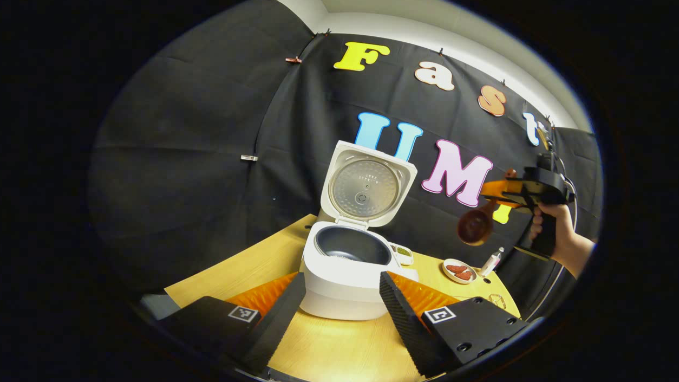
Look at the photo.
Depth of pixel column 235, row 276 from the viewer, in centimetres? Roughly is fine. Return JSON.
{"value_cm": 33}
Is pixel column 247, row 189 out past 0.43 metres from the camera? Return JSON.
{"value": true}
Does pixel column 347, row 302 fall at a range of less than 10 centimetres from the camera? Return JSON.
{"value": false}
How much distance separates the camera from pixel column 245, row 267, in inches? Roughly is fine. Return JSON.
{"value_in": 15}
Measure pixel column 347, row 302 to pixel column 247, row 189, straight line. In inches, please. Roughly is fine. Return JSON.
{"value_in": 34}
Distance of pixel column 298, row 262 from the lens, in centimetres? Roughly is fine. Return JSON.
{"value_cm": 49}
